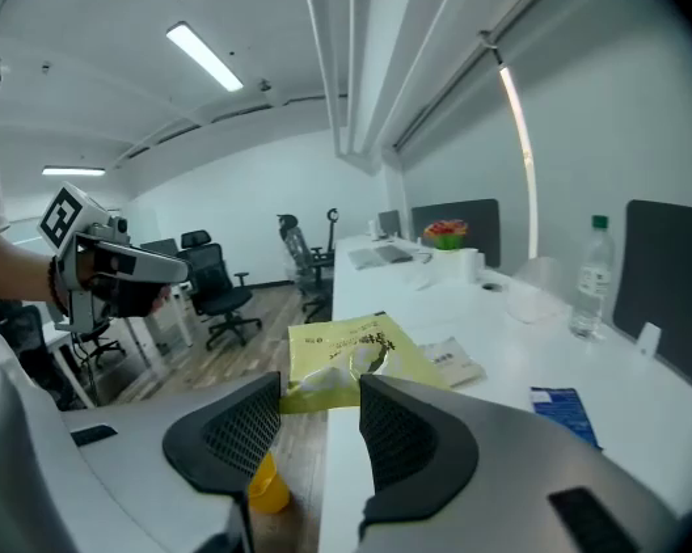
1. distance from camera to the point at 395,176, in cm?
Looks like 225.9 cm.
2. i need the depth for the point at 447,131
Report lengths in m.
Approximately 1.133 m.
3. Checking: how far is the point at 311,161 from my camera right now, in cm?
Looks like 292.5 cm.
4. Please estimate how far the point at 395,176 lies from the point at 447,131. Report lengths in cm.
That's roughly 115.3 cm.
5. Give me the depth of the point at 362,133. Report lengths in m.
2.286 m.
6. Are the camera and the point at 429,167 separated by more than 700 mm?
yes
